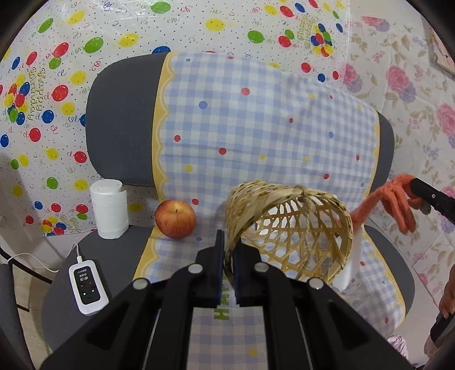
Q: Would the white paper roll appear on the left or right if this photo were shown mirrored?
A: right
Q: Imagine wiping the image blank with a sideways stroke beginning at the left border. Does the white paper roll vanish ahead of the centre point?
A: yes
